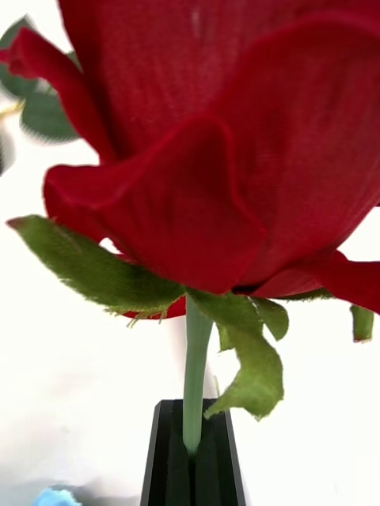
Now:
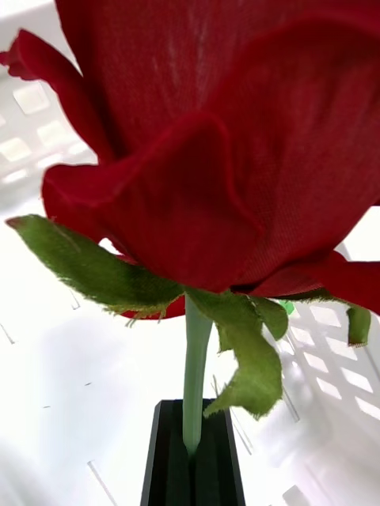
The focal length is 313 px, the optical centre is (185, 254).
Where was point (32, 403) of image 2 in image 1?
[285, 357]
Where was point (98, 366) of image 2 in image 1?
[345, 340]
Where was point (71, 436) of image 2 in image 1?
[308, 394]
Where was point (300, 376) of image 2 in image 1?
out of view
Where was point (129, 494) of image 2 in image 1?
[341, 460]
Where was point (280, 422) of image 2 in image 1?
out of view
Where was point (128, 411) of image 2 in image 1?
[359, 387]
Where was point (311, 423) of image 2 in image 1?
out of view
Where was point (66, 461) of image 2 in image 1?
[298, 414]
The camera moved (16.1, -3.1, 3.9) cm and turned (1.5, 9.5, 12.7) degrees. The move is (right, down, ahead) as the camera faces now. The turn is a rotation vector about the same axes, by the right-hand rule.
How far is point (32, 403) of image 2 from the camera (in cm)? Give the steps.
Match in image 1: (285, 357)
Lens distortion: small
With the camera's turn undone = (285, 357) rotated by (-1.5, -9.5, -12.7) degrees = (251, 343)
Shift in x = 251 - 32 = 219 px
Pixels from centre = 251 - 185 = 66 px
Depth = (focal length * move right - pixels from centre * move ahead) / shift = (313 * 16.1 - 66 * 3.9) / 219 = (5039.3 - 257.4) / 219 = 4781.9 / 219 = 21.8 cm
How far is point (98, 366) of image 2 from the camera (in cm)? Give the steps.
Match in image 1: (345, 340)
Lens distortion: small
With the camera's turn undone = (345, 340) rotated by (-1.5, -9.5, -12.7) degrees = (300, 313)
Shift in x = 300 - 98 = 202 px
Pixels from centre = 300 - 185 = 115 px
Depth = (focal length * move right - pixels from centre * move ahead) / shift = (313 * 16.1 - 115 * 3.9) / 202 = (5039.3 - 448.5) / 202 = 4590.8 / 202 = 22.7 cm
